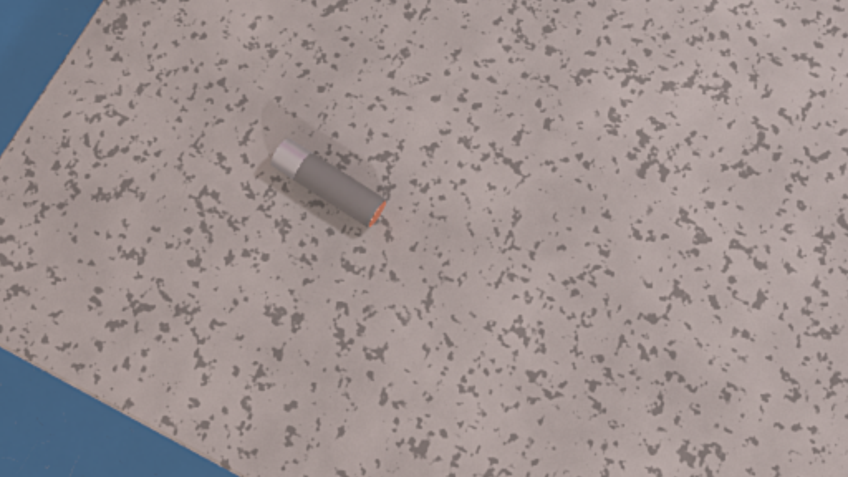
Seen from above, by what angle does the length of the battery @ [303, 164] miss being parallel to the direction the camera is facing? approx. 62°
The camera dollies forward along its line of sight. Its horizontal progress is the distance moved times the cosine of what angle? approx. 77°
